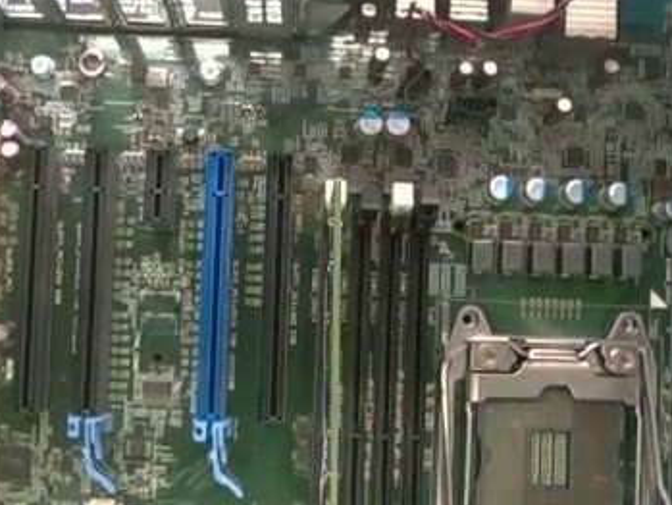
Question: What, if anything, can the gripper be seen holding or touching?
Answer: No gripper is visible in the photo, and nothing can be seen being held or touched by one.

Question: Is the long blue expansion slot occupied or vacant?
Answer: Vacant

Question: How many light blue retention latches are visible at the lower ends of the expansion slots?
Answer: There are two light blue retention latches.

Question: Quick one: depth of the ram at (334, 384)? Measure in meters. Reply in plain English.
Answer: I'd say 0.256 metres.

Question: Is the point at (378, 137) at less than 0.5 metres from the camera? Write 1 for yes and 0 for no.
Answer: 1

